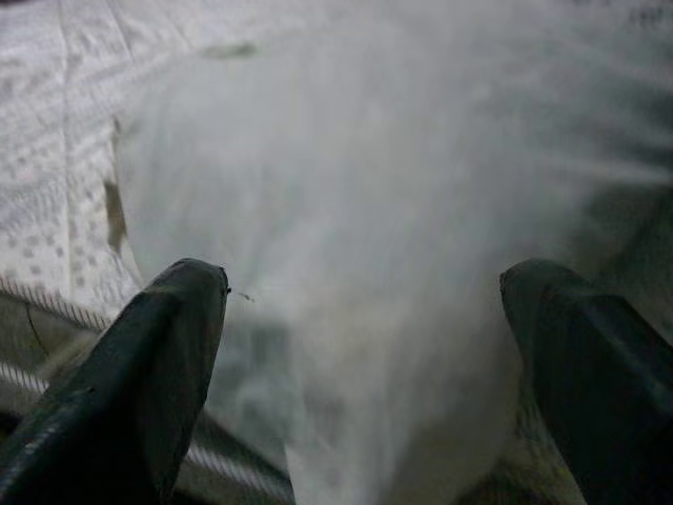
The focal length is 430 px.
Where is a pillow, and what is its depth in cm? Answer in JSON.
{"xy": [358, 189], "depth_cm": 18.2}
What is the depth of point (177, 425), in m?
0.07
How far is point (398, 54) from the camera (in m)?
0.24
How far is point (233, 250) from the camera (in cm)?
20.4
